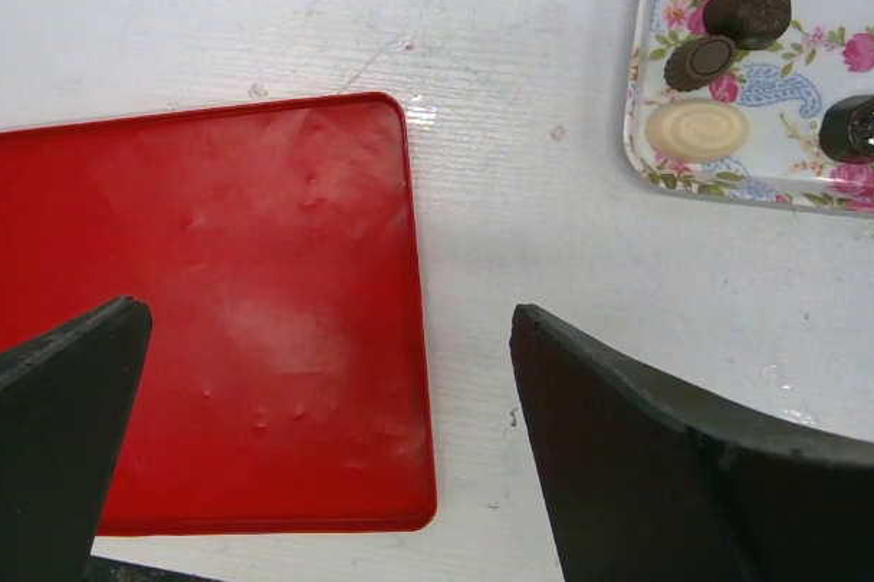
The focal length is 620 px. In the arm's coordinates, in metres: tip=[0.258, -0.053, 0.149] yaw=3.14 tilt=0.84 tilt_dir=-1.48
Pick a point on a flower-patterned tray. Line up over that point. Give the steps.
Flower-patterned tray: pixel (868, 42)
Spot straight below the gripper: (370, 266)
Gap right in the picture ≈ 0.206 m
Gap up in the picture ≈ 0.096 m
Picture right, in the arm's axes = (cos(yaw), sin(yaw)) = (cos(3.14), sin(3.14)) = (-1.000, 0.002)
Picture up, in the arm's axes = (-sin(yaw), cos(yaw)) = (-0.002, -1.000)
Move = gap right × picture right + gap up × picture up = 0.206 × (-1.000, 0.002) + 0.096 × (-0.002, -1.000) = (-0.206, -0.096) m
Target = tip + move = (0.258, -0.053) + (-0.206, -0.096) = (0.052, -0.149) m
Length of the move = √((-0.206)² + (-0.096)²) = 0.227 m
Lined up before moving (within 0.02 m)? 0.227 ≥ 0.02, so no
